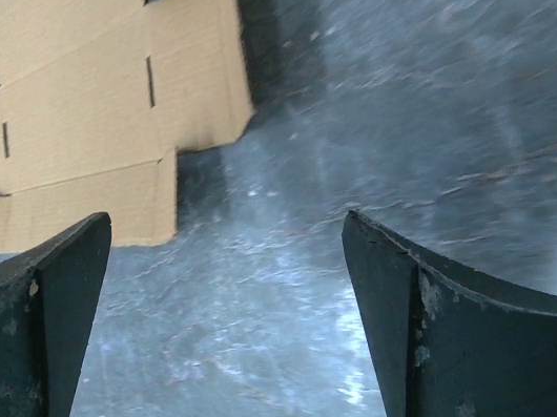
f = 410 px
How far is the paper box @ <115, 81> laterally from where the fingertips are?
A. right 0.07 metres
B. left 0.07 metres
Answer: B.
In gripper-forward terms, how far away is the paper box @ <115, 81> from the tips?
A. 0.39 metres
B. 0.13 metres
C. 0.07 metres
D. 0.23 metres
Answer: B.
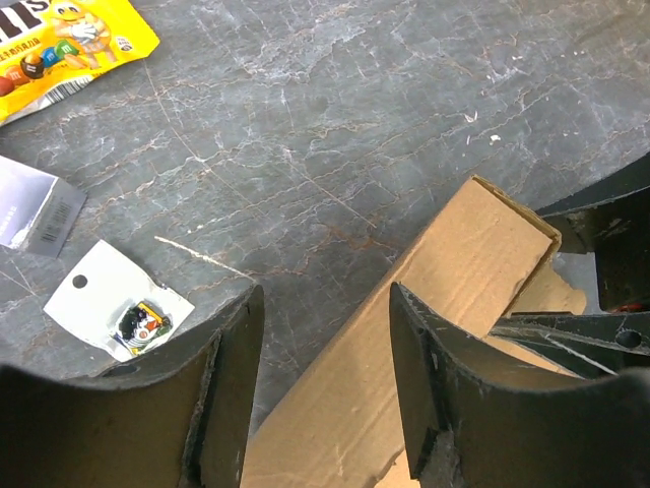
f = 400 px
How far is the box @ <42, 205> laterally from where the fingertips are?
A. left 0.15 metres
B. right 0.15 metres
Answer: A.
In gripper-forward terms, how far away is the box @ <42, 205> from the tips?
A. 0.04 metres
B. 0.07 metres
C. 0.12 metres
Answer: B.
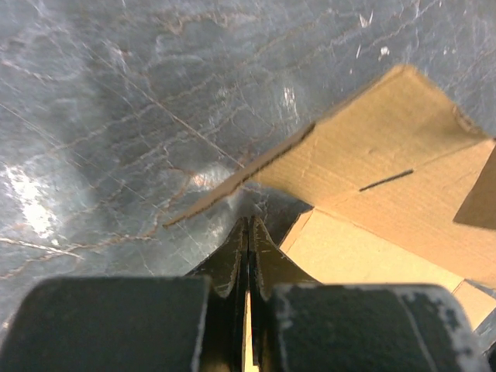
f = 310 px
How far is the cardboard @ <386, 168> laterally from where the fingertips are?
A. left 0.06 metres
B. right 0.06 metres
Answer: B.
